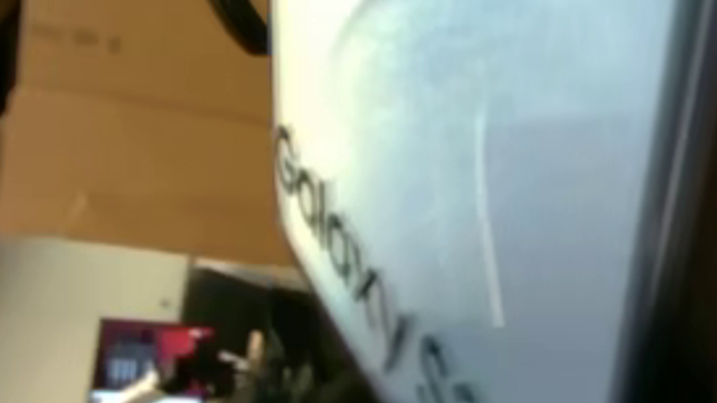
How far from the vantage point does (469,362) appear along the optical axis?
0.075 m

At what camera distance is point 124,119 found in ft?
2.747

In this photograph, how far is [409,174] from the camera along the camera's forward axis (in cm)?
8.0

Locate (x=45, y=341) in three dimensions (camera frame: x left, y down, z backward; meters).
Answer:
(1.189, 0.529, -3.654)

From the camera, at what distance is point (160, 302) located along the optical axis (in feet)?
12.213

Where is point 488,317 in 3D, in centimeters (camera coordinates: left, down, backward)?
(-1.1, 1.0, -7.1)

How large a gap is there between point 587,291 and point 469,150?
1.7 centimetres

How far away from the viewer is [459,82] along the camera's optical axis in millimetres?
70

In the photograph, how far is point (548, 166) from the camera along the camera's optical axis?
2.41 inches

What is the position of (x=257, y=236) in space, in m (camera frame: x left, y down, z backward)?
(0.097, 0.033, -0.898)

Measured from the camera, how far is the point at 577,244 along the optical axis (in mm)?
60

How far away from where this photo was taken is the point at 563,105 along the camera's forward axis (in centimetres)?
5.8

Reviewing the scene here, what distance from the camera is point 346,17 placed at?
85mm

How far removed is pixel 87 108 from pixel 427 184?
2.607ft

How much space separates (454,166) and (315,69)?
0.029 meters
